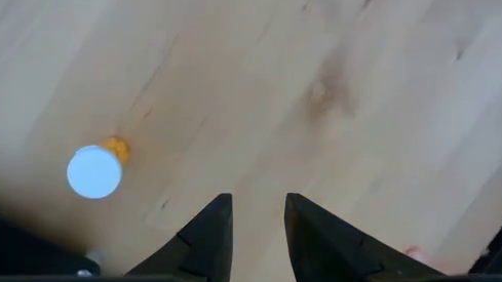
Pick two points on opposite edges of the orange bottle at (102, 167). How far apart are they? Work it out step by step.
Physical size ≈ 2.7 cm
Endpoints: (72, 158), (122, 174)
Size in pixels = √((122 - 72)² + (174 - 158)²) = 52 px
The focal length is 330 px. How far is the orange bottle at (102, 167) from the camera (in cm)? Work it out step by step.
Distance from the camera = focal length · physical size / size in pixels = 330 · 2.7 / 52 = 17.1 cm
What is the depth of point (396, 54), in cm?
25.3
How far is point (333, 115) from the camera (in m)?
0.255
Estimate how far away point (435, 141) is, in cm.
27.6
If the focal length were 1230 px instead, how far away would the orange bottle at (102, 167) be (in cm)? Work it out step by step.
Distance from the camera = focal length · physical size / size in pixels = 1230 · 2.7 / 52 = 63.9 cm
